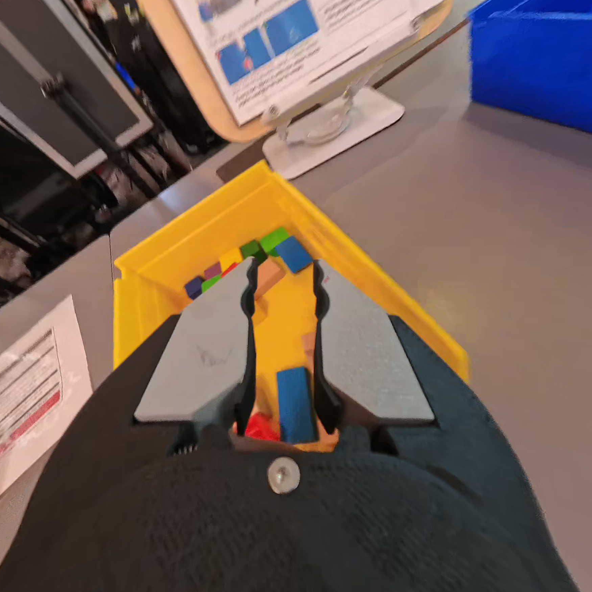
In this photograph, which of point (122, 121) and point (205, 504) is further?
point (122, 121)

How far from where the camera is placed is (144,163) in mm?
2196

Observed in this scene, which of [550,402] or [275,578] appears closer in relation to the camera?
[275,578]

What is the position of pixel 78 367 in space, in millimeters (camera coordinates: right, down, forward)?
(-322, 104, 393)

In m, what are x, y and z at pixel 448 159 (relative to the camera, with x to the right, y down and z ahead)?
(0.192, -0.175, 0.346)

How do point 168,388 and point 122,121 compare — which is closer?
point 168,388

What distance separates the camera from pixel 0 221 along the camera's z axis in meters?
2.42

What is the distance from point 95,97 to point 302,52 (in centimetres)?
52.9

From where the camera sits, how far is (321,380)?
7.3 cm

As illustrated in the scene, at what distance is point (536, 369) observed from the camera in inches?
8.35

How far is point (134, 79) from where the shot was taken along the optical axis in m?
1.15

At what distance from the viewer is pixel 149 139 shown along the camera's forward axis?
6.847 feet

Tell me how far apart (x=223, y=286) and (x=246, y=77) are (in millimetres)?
337

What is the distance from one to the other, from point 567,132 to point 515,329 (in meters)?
0.25

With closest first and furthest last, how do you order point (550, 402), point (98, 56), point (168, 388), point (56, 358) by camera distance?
point (168, 388) → point (550, 402) → point (56, 358) → point (98, 56)

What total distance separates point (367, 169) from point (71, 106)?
2.064ft

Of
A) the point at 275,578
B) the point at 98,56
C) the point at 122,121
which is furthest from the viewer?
the point at 122,121

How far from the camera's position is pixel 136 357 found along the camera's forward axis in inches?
3.04

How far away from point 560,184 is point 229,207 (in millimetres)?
347

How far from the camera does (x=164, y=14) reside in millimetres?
285

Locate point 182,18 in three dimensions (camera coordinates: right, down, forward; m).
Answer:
(-0.128, -0.313, 0.288)

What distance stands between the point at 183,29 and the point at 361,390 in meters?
0.42

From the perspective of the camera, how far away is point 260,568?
0.04 meters
